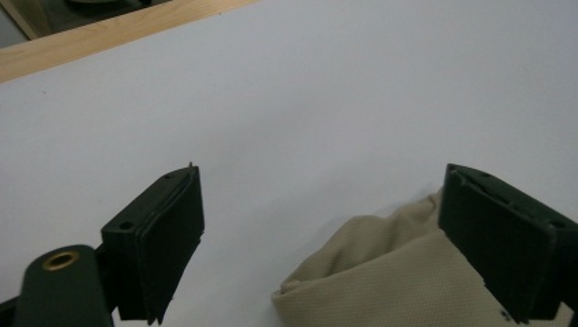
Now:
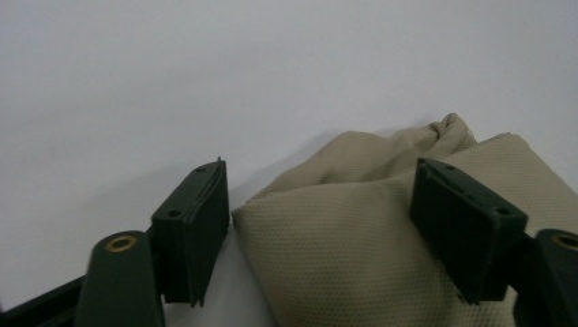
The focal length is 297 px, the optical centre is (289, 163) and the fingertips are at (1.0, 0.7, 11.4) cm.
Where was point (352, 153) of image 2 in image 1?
[359, 235]
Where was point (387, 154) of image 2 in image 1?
[391, 231]
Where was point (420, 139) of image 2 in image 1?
[418, 212]
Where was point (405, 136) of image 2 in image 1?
[403, 212]
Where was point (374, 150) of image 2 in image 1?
[379, 230]
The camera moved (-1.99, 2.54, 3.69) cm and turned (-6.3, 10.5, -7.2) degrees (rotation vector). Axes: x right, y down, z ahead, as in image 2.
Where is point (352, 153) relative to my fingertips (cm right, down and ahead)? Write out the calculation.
Same point in image 1: (359, 235)
Lens distortion: small
Corrected for the turn = (359, 235) rotated by (6.3, -10.5, 7.2) degrees = (295, 204)
Shift in x = 295 − 352 = -57 px
Pixels from centre = 295 − 289 = 6 px
Depth = (focal length × move right − pixels from centre × move ahead) / shift = (297 × (-1.99) − 6 × 3.69) / (-57) = (-591.03 − 22.14) / (-57) = -613.17 / (-57) = 10.8 cm
Right of the camera = (x − centre x) × depth / focal length = (352 − 289) × 10.8 / 297 = 2.3 cm
Down from the camera = (y − centre y) × depth / focal length = (153 − 163) × 10.8 / 297 = -0.4 cm
Offset = (right, down, depth) − fingertips = (2.3, -0.4, 10.8) − (1.0, 0.7, 11.4) = (1.3, -1.1, -0.6) cm
Is that point where the fingertips would close? maybe
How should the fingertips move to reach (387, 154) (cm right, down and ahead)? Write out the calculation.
Same point in image 1: (391, 231)
Lens distortion: small
Corrected for the turn = (391, 231) rotated by (6.3, -10.5, 7.2) degrees = (325, 203)
Shift in x = 325 − 387 = -62 px
Pixels from centre = 325 − 289 = 36 px
Depth = (focal length × move right − pixels from centre × move ahead) / shift = (297 × (-1.99) − 36 × 3.69) / (-62) = (-591.03 − 132.84) / (-62) = -723.87 / (-62) = 11.7 cm
Right of the camera = (x − centre x) × depth / focal length = (387 − 289) × 11.7 / 297 = 3.9 cm
Down from the camera = (y − centre y) × depth / focal length = (154 − 163) × 11.7 / 297 = -0.4 cm
Offset = (right, down, depth) − fingertips = (3.9, -0.4, 11.7) − (1.0, 0.7, 11.4) = (2.9, -1.1, 0.3) cm
Is that point where the fingertips would close? maybe
